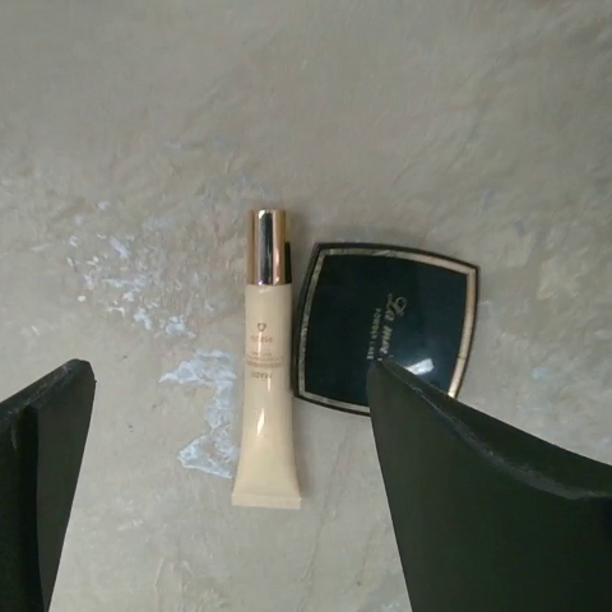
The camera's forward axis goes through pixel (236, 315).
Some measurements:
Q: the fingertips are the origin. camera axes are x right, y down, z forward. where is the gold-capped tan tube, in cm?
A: 1.3, 5.5, 8.2
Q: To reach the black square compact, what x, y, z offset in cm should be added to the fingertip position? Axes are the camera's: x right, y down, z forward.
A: 5.9, -2.2, 5.8
